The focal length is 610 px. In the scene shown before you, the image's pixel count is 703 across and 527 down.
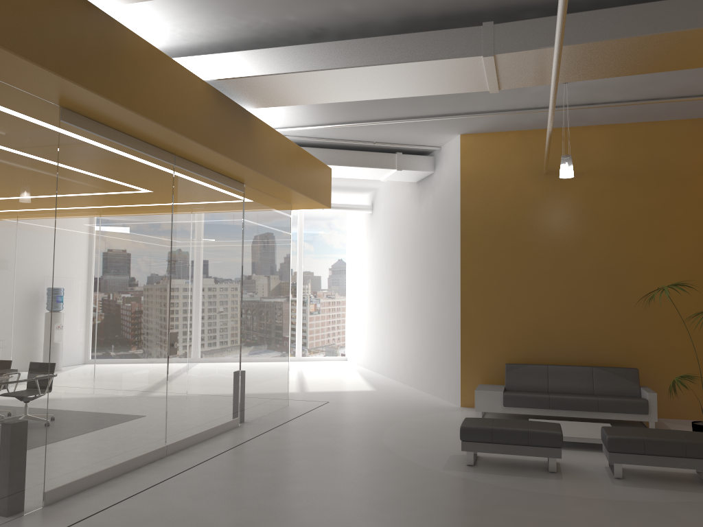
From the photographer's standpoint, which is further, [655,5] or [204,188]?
[204,188]

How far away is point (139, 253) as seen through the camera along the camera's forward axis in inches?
242

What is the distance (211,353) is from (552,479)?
4125 mm

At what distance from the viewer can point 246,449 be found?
22.5 feet

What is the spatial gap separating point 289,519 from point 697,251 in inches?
293

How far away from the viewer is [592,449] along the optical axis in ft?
23.2

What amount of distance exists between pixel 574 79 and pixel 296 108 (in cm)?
402

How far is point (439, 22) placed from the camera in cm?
614

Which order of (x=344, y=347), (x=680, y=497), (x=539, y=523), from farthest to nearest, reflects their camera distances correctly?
1. (x=344, y=347)
2. (x=680, y=497)
3. (x=539, y=523)

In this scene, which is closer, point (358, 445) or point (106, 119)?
point (106, 119)

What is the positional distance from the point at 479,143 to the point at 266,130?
390 centimetres

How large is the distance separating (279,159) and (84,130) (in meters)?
3.25

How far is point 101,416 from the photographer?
558 centimetres

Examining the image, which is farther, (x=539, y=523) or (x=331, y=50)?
(x=331, y=50)

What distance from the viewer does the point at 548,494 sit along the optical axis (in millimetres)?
5351

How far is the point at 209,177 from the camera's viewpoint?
24.5 feet

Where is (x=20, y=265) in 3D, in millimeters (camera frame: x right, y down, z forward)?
(-2548, 18, 4684)

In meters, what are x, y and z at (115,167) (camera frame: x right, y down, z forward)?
(-2.24, -0.92, 5.79)

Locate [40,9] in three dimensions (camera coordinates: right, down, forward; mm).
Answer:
(-2176, -1773, 4256)

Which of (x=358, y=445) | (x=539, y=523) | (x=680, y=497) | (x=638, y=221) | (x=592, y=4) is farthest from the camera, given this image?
(x=638, y=221)

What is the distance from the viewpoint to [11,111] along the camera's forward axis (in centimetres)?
462

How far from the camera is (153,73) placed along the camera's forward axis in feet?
18.2

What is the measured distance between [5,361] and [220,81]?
3587 mm
